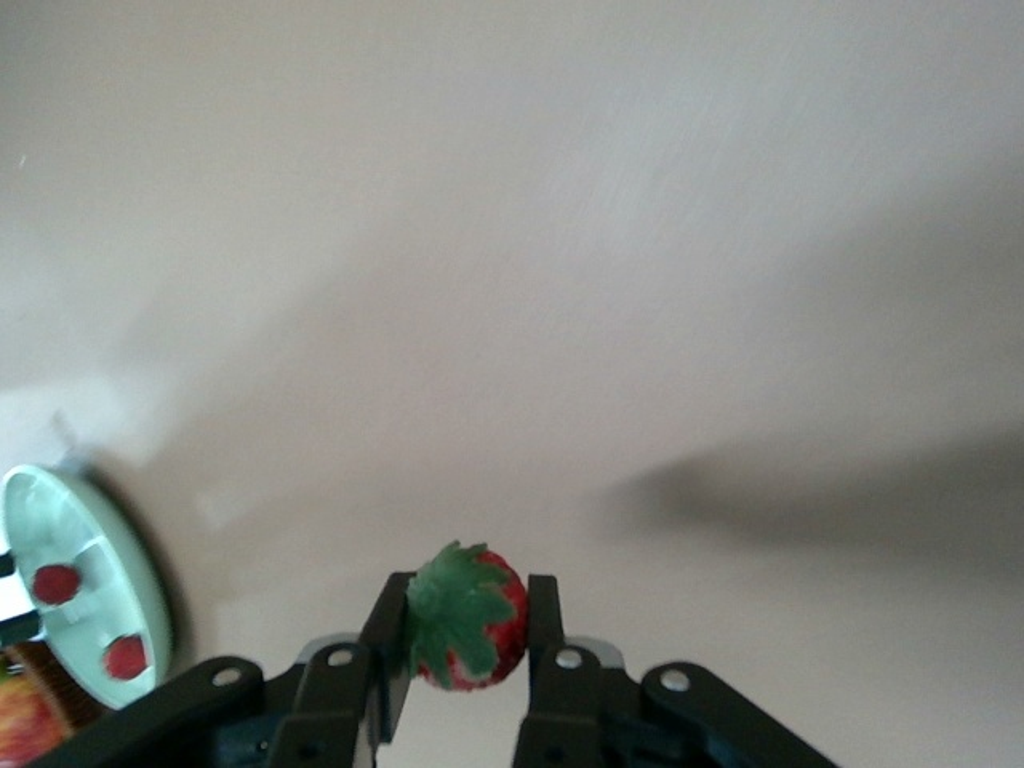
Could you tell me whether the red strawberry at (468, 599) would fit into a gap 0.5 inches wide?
Nope.
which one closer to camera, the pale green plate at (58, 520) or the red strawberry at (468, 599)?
The red strawberry.
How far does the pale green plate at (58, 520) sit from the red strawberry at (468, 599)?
17.7 inches.
